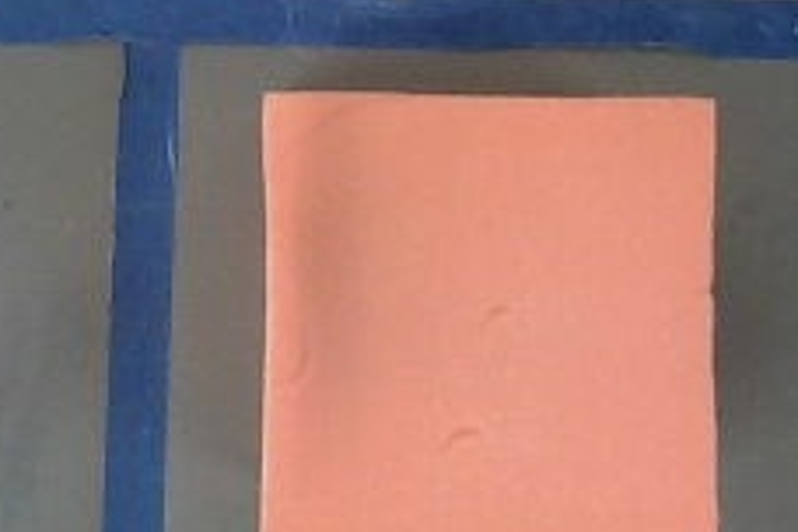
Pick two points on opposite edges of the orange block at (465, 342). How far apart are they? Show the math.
Actual size ≈ 5.7 cm
Endpoints: (263, 340), (714, 345)
Size in the image = sqrt((714 - 263)^2 + (345 - 340)^2) = 451 px
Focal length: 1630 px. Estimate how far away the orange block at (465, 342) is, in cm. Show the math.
Distance from the camera = focal length * actual size / size in the image = 1630 * 5.7 / 451 = 20.6 cm
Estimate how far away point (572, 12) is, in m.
0.26
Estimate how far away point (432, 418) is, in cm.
20.5
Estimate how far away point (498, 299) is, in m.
0.20
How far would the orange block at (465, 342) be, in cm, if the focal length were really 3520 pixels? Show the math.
Distance from the camera = focal length * actual size / size in the image = 3520 * 5.7 / 451 = 44.5 cm
